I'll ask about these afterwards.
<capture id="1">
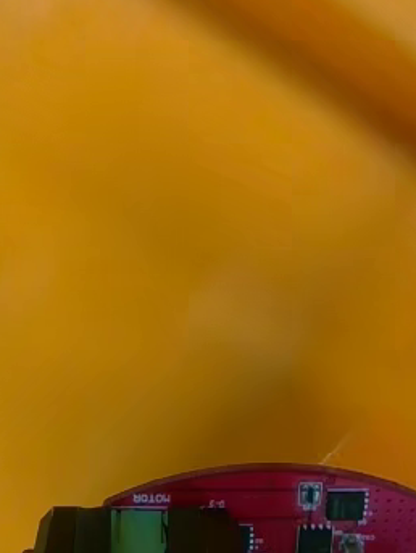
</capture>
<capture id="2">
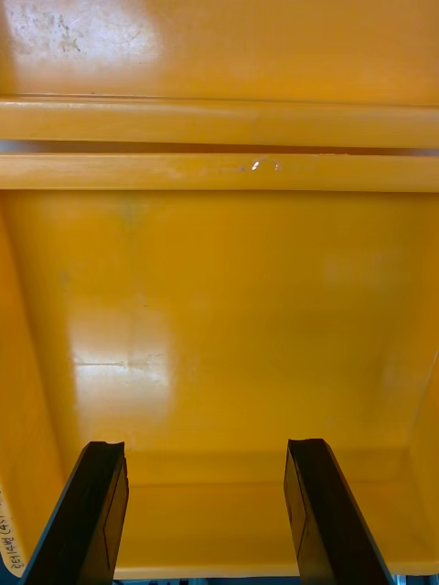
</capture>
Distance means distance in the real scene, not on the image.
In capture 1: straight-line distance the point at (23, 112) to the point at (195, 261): 3 inches
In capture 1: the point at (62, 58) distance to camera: 7 inches
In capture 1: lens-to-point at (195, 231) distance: 8 inches
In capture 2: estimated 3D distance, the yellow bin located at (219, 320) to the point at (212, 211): 3 inches
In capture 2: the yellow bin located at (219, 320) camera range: 10 inches
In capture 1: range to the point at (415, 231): 9 inches
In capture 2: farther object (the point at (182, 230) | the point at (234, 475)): The point at (234, 475)
